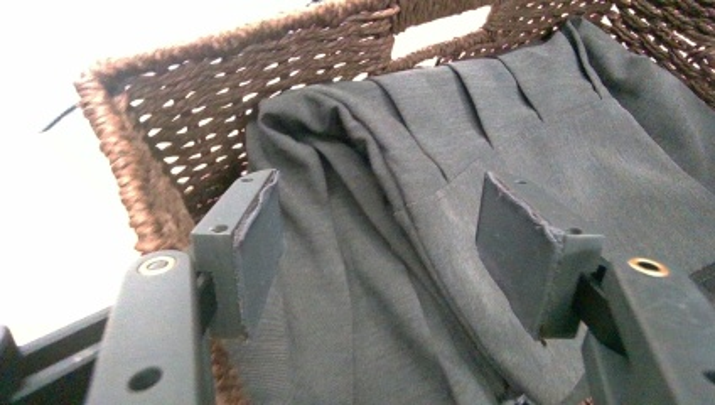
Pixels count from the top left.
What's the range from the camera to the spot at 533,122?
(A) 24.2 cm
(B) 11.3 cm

(A) 24.2 cm

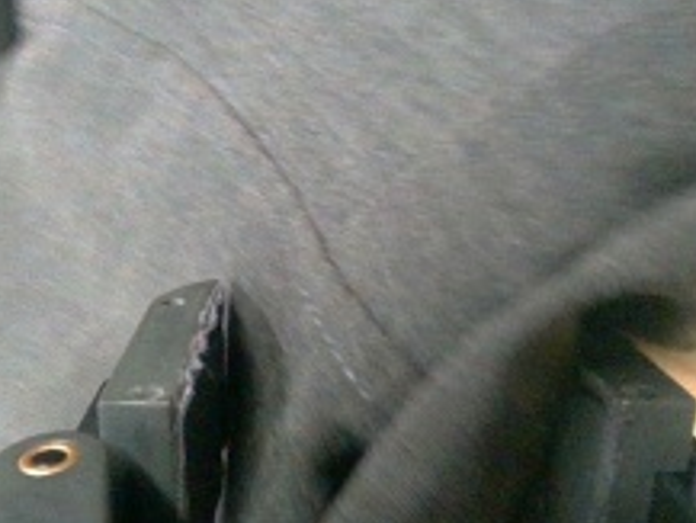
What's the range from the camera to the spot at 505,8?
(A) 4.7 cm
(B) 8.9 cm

(B) 8.9 cm

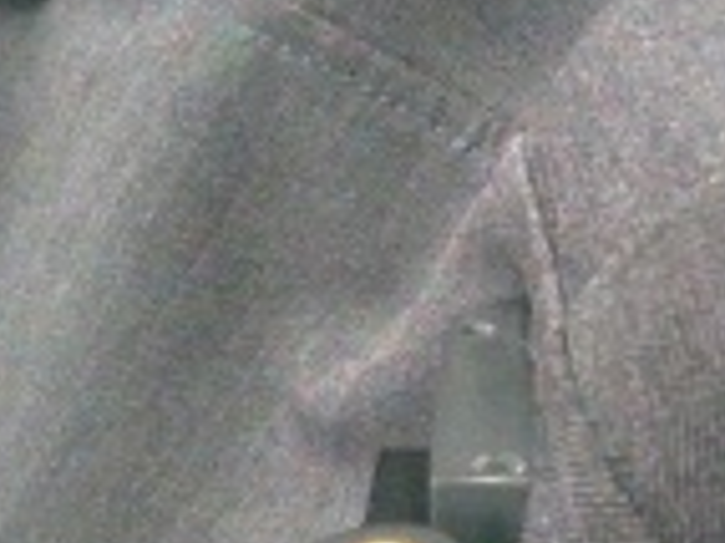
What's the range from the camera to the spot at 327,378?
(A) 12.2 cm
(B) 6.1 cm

(A) 12.2 cm

